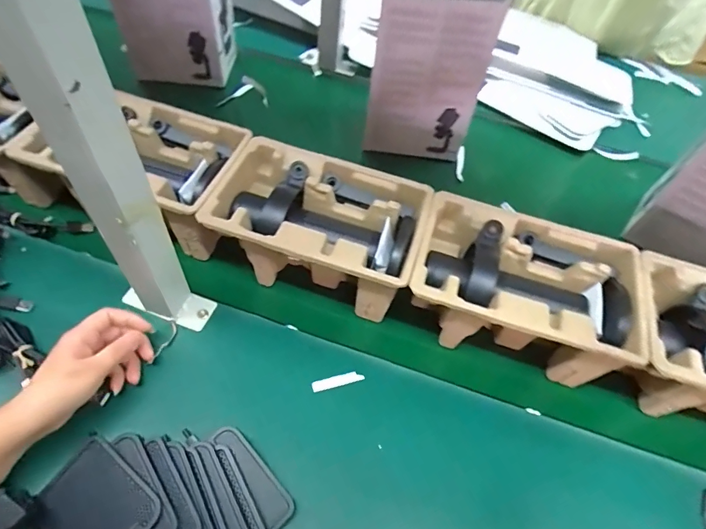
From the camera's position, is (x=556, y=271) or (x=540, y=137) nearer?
(x=556, y=271)

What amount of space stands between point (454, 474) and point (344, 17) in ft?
2.270

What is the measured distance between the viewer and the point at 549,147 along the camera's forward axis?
2.444ft

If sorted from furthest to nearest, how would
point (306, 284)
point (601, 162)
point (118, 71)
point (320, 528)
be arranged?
point (118, 71)
point (601, 162)
point (306, 284)
point (320, 528)

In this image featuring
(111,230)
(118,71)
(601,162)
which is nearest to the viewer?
(111,230)

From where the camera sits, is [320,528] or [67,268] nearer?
[320,528]

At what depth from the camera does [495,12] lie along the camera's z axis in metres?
0.500

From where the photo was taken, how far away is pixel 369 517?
40.4cm

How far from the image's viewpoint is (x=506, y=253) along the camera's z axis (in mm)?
461

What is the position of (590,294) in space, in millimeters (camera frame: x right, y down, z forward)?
(253, 33, 459)

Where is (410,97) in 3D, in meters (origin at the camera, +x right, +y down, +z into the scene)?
(0.079, -0.228, 0.583)

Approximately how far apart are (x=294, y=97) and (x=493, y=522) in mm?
696

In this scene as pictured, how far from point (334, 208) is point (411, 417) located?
0.246m

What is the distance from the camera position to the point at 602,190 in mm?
735

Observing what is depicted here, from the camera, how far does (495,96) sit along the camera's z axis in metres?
0.771

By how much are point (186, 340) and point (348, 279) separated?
20.1 centimetres

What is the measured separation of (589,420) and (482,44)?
46.9cm

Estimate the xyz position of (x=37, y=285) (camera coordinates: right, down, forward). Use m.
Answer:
(-0.363, 0.025, 0.482)

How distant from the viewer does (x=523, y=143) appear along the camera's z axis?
74.9cm

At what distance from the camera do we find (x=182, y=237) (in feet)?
1.615

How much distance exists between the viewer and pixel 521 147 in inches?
29.70

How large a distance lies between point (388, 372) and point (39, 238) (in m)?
0.459

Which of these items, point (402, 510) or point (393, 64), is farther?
point (393, 64)
